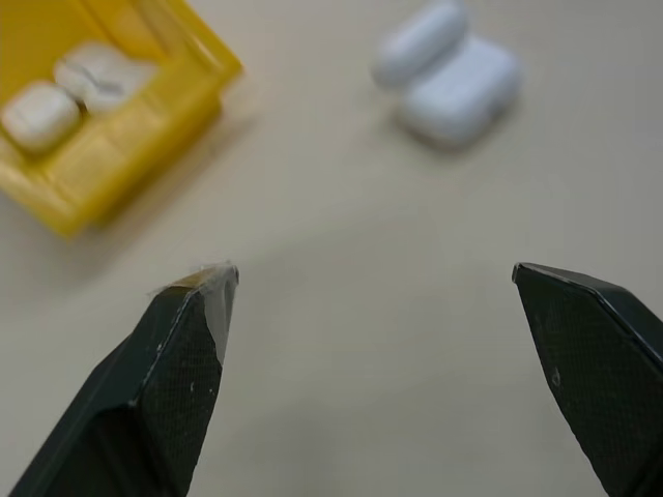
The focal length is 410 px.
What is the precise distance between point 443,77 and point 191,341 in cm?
13.8

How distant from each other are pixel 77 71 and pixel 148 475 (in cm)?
23.9

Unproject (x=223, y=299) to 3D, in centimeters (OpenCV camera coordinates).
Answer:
(-2.3, 1.0, 9.0)

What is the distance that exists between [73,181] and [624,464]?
0.197 metres

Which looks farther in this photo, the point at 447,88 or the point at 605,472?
the point at 447,88

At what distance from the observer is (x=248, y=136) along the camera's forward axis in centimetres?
21.7

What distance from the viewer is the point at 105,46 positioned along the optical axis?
23.5cm

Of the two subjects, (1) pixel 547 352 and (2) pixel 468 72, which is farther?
(2) pixel 468 72

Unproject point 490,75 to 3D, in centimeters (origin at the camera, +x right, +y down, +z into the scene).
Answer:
(6.4, -7.1, 16.1)

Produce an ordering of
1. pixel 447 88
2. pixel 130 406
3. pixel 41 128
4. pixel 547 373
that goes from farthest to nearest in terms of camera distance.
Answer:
pixel 41 128
pixel 447 88
pixel 547 373
pixel 130 406

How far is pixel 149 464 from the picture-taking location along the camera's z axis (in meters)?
0.060

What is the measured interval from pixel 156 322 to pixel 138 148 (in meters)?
0.139

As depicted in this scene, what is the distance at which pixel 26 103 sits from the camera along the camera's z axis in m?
0.222

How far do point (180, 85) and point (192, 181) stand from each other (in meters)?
0.046

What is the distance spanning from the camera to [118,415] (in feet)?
0.183

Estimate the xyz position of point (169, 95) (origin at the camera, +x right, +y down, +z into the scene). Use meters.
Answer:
(-0.071, -0.071, 0.183)

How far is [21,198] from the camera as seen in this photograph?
0.162m

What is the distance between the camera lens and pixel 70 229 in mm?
173

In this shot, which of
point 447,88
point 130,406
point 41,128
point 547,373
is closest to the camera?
point 130,406

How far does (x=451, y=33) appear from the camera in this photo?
16.7 centimetres

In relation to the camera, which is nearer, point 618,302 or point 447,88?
point 618,302

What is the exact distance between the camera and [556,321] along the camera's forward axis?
0.270ft

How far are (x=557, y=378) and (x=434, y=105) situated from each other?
0.113m
